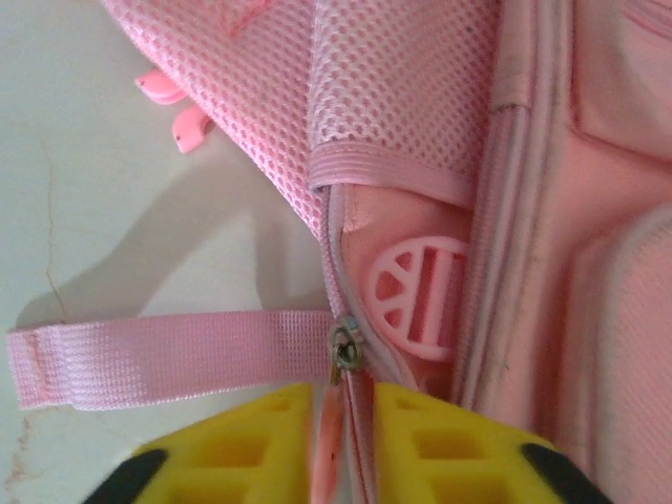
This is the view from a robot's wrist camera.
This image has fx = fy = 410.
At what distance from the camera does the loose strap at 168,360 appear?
131 millimetres
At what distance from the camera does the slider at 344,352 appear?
107 millimetres
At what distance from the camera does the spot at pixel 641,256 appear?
117 millimetres
